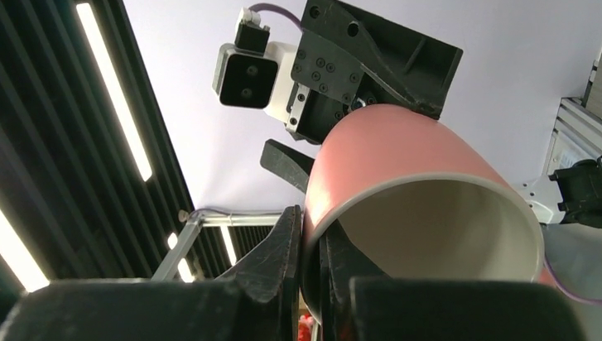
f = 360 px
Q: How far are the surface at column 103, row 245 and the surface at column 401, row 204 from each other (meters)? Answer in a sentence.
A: distance from the surface at column 103, row 245 to the surface at column 401, row 204 is roughly 2.72 meters
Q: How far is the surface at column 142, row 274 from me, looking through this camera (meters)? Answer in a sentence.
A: Measured from the camera, the surface at column 142, row 274 is 2.76 meters away.
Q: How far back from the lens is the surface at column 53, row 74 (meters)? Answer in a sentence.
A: The distance from the camera to the surface at column 53, row 74 is 2.24 meters.
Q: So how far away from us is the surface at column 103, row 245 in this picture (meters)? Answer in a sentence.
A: In camera coordinates, the surface at column 103, row 245 has a depth of 2.47 meters.
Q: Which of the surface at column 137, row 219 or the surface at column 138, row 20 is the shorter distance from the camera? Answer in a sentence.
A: Of the surface at column 138, row 20 and the surface at column 137, row 219, the one nearer the lens is the surface at column 138, row 20.
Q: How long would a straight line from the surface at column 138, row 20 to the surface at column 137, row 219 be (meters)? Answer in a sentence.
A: A straight line from the surface at column 138, row 20 to the surface at column 137, row 219 would be 2.30 meters long.
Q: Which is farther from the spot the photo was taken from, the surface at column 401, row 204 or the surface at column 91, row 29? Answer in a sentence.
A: Comparing the surface at column 401, row 204 with the surface at column 91, row 29, the object at greater depth is the surface at column 91, row 29.
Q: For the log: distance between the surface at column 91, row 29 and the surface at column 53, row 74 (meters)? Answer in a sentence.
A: The distance separating the surface at column 91, row 29 and the surface at column 53, row 74 is roughly 0.49 meters.
